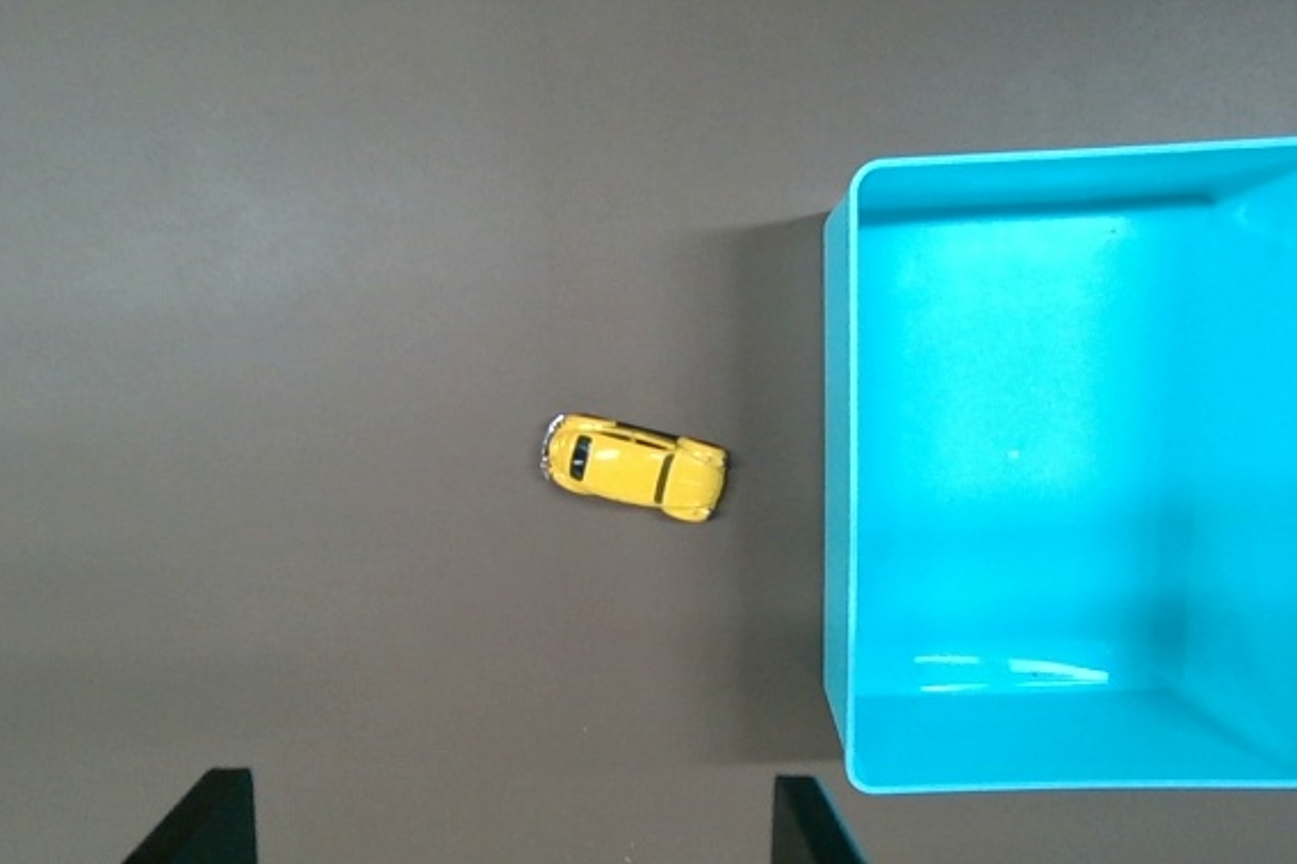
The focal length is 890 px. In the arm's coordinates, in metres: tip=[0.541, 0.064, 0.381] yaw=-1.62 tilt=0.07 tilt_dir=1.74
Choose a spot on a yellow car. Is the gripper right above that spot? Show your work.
Yellow car: pixel (602, 457)
Going straight down, the gripper lands at: (597, 494)
Gap right in the picture ≈ 0.003 m
Gap up in the picture ≈ 0.022 m
Picture right, in the arm's axes = (cos(yaw), sin(yaw)) = (cos(-1.62), sin(-1.62)) = (-0.049, -0.999)
Picture up, in the arm's axes = (-sin(yaw), cos(yaw)) = (0.999, -0.049)
Move = gap right × picture right + gap up × picture up = 0.003 × (-0.049, -0.999) + 0.022 × (0.999, -0.049) = (0.022, -0.004) m
Target = tip + move = (0.541, 0.064) + (0.022, -0.004) = (0.563, 0.060) m
Length of the move = √(0.022² + (-0.004)²) = 0.022 m
Lined up (within 0.02 m)? 0.022 ≥ 0.02, so no
